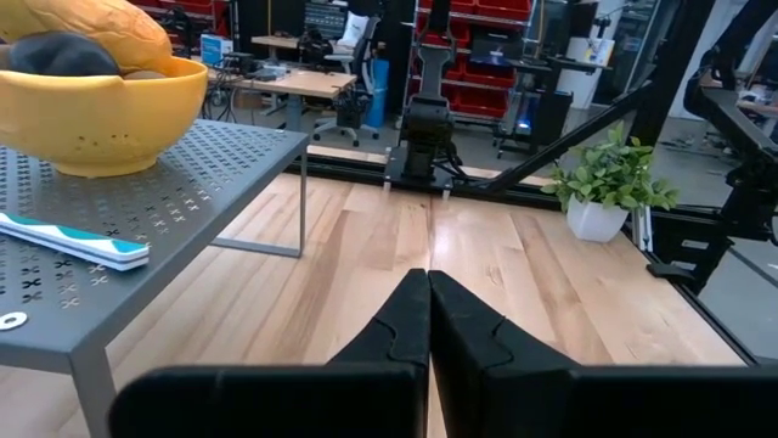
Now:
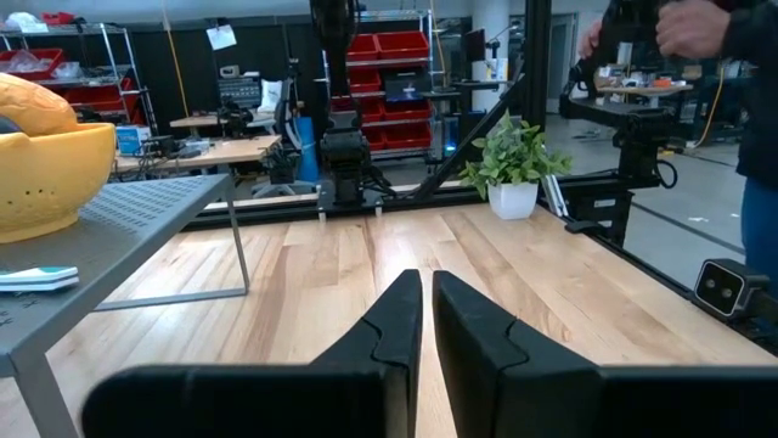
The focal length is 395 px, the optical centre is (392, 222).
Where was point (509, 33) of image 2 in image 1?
[623, 11]
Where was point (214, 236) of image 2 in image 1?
[276, 180]
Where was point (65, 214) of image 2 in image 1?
[144, 158]
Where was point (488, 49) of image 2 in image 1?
[595, 26]
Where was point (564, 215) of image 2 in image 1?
[648, 251]
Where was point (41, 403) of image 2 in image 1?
[94, 397]
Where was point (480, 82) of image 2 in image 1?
[576, 61]
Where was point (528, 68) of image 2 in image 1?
[656, 75]
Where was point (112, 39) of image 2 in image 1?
out of view
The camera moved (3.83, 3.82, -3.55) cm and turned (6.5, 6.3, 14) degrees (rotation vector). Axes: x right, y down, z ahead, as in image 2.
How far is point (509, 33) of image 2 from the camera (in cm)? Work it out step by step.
Same point in image 1: (623, 11)
Lens distortion: small
With the camera's turn undone = (623, 11) rotated by (-6.5, -6.3, -14) degrees = (512, 35)
Shift in x = 512 - 509 = 3 px, too small to triangulate
Depth by eye ≈ 390.5 cm
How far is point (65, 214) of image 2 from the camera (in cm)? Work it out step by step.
Same point in image 1: (144, 158)
Lens distortion: small
With the camera's turn undone = (144, 158) rotated by (-6.5, -6.3, -14) degrees = (77, 272)
Shift in y = 272 - 214 = 58 px
Pixels from centre = 272 - 222 = 50 px
Depth = (focal length * move down - pixels from centre * move ahead) / shift = (395 * 3.82 - 50 * (-3.55)) / 58 = (1508.9 - (-177.5)) / 58 = 1686.4 / 58 = 29.1 cm
